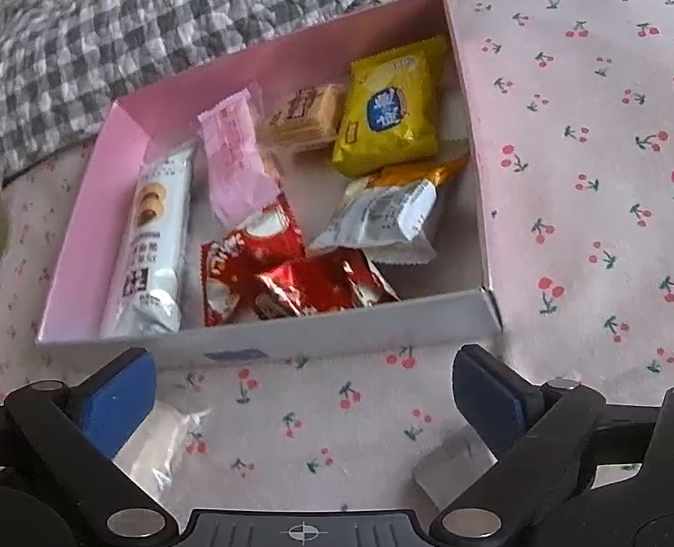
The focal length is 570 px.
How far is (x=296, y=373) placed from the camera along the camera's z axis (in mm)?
270

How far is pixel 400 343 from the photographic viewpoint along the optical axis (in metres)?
0.247

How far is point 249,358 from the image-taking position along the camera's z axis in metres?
0.269

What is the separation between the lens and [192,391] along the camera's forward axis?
289mm

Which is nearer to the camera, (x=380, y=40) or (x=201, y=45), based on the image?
(x=380, y=40)

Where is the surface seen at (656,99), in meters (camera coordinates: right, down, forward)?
(0.166, -0.085, 0.252)

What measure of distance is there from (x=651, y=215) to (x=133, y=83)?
0.367 m

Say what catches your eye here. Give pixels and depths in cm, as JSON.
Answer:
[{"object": "small white wrapper", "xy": [447, 469], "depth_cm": 21.2}, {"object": "white packet", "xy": [159, 442], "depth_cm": 26.4}]

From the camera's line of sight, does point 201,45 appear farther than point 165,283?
Yes

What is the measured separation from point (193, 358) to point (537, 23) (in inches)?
10.79

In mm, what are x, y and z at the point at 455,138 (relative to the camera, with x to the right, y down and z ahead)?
(62, -69, 288)

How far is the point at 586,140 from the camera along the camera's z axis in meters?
0.263

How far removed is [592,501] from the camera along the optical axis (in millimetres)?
61

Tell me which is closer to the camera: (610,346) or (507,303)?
(610,346)

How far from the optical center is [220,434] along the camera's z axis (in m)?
0.271

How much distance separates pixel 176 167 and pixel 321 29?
0.124 m

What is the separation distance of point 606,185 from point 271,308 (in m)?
0.167

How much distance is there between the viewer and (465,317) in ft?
0.734
